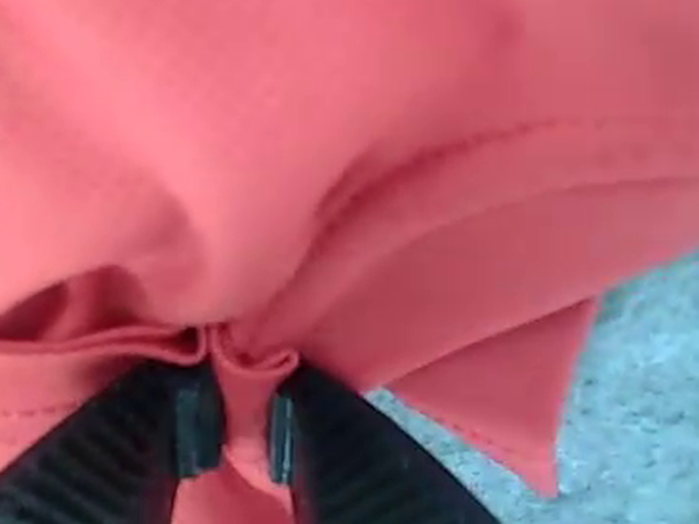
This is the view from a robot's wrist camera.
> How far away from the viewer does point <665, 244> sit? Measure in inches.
From the lens, point <665, 244> is about 4.4 in away.
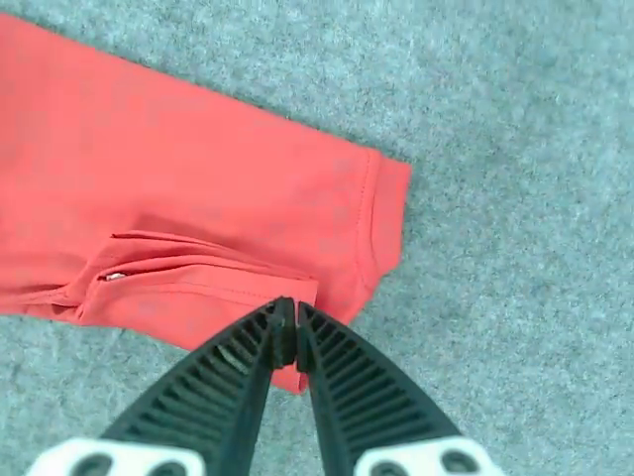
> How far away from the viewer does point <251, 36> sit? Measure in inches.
From the lens, point <251, 36> is about 9.2 in away.
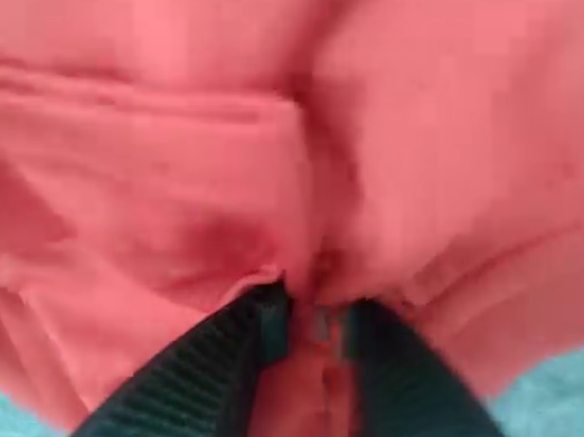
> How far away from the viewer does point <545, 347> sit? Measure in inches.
From the lens, point <545, 347> is about 4.7 in away.
